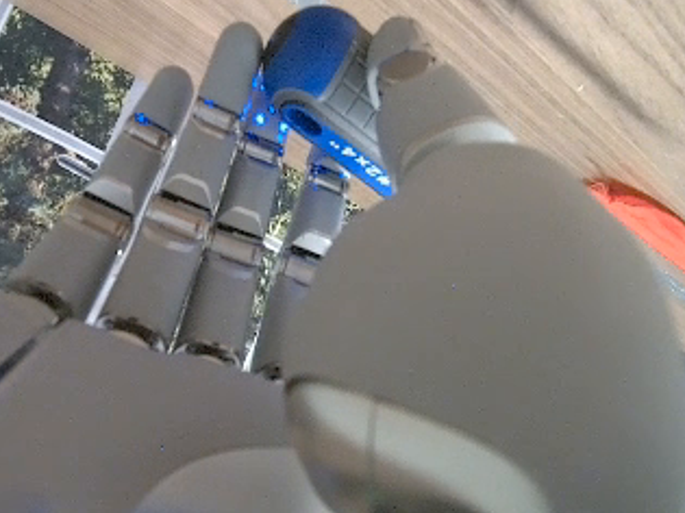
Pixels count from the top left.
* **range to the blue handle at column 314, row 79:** 12cm
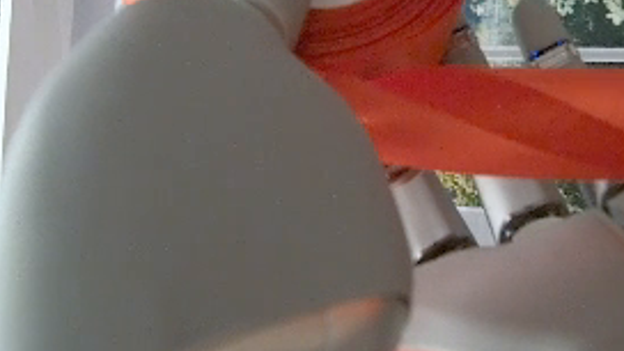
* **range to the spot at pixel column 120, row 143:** 5cm
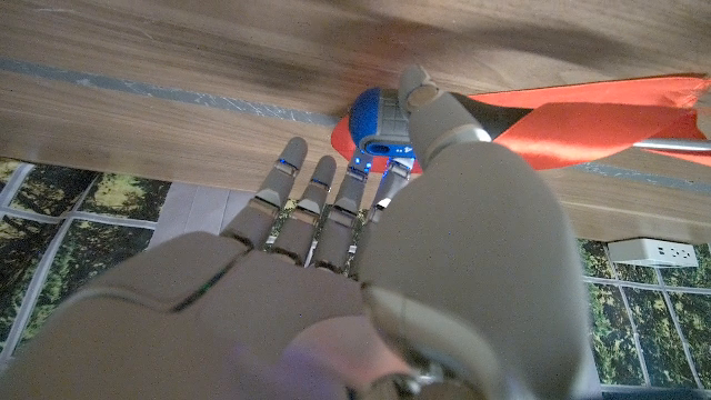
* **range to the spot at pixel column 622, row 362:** 52cm
